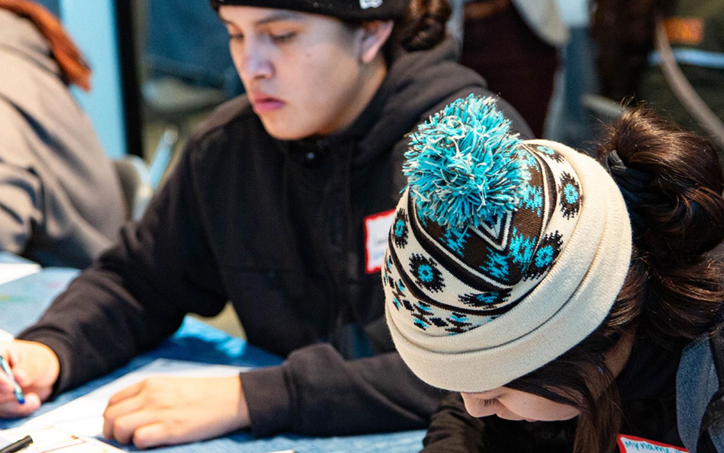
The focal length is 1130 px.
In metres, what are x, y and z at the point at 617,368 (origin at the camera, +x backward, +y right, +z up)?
(-1.07, 0.24, -0.14)

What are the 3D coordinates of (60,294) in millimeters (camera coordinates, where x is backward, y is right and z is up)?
(-1829, -484, -109)

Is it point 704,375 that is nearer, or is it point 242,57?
point 704,375

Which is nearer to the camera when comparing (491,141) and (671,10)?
(491,141)

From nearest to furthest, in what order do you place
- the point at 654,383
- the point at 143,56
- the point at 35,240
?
the point at 654,383
the point at 35,240
the point at 143,56

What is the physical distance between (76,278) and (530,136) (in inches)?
33.3

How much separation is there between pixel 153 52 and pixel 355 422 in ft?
10.7

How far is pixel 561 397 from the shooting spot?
1031mm

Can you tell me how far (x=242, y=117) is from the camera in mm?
1799

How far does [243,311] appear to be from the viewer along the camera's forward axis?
5.98 ft

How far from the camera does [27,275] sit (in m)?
2.11

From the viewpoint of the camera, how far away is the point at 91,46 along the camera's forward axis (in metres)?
4.22

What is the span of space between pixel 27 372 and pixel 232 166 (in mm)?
455

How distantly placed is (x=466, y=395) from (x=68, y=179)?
1.59 m

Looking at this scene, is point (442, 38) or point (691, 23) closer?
point (442, 38)

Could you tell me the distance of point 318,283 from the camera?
1.75 meters

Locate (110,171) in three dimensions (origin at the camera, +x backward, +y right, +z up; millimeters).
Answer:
(-2580, -570, 124)

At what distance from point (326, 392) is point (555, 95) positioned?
7.24 feet

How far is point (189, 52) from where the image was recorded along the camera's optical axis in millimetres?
4466

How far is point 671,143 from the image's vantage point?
108cm

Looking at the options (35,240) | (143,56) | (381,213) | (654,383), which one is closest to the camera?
(654,383)

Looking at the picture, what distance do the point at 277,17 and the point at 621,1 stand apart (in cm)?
158

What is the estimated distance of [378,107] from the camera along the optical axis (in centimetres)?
165
